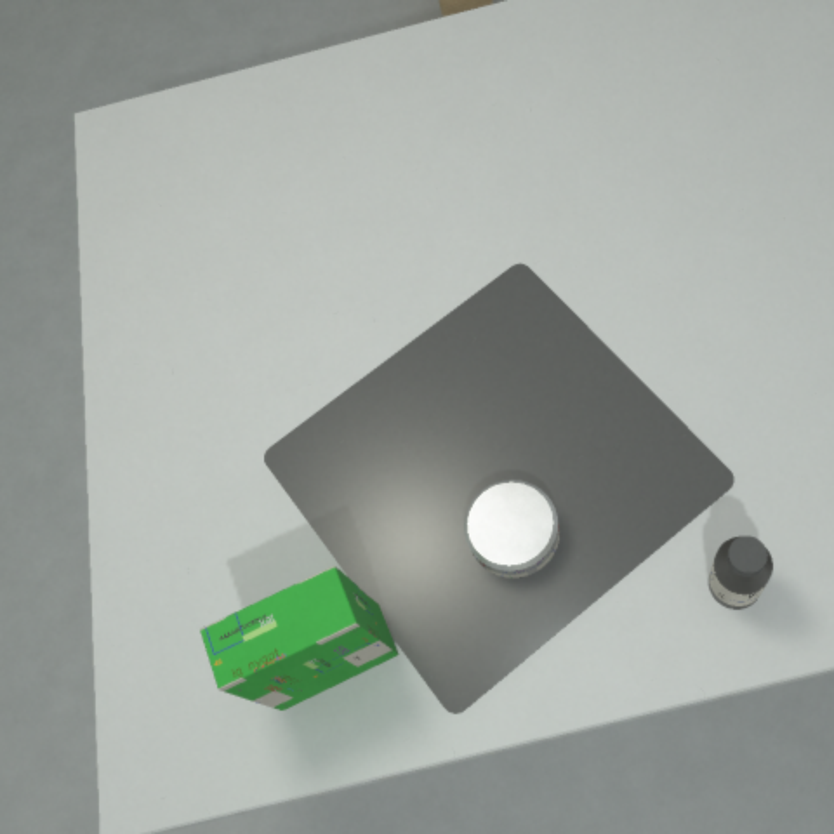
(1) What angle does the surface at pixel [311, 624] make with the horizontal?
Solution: 0°
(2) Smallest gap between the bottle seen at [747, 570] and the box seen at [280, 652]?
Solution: 283 mm
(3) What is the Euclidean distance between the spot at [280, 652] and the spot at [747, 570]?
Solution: 366 mm
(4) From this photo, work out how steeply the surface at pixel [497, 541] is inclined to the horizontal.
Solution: 0°
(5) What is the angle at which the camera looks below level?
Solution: 64°
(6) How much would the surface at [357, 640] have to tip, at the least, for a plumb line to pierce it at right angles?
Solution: 90°
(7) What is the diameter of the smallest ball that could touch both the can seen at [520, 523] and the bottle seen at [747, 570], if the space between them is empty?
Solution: 137 mm
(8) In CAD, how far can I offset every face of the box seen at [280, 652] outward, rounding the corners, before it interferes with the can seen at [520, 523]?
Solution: 98 mm
